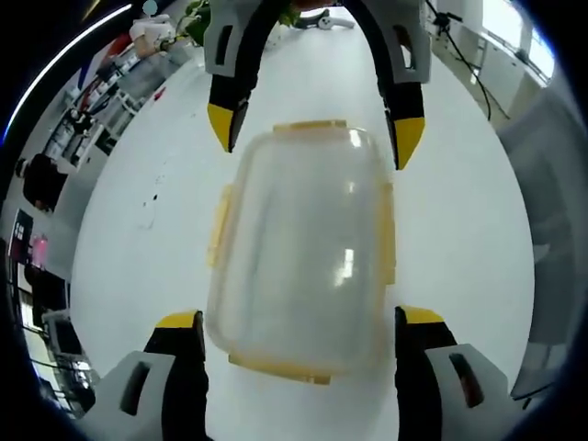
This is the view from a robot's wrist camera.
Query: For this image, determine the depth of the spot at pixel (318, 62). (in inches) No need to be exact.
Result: Approx. 13 inches
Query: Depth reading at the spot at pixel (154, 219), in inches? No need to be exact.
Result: Approx. 10 inches
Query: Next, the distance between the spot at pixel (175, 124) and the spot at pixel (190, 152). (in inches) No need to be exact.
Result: Approx. 7 inches
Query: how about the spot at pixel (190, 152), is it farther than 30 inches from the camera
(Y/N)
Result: N
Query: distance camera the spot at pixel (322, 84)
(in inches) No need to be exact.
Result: Approx. 11 inches
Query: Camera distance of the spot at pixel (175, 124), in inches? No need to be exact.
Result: Approx. 14 inches
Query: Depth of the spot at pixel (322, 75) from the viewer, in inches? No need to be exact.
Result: Approx. 12 inches
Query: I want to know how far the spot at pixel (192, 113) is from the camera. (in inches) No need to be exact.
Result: Approx. 14 inches
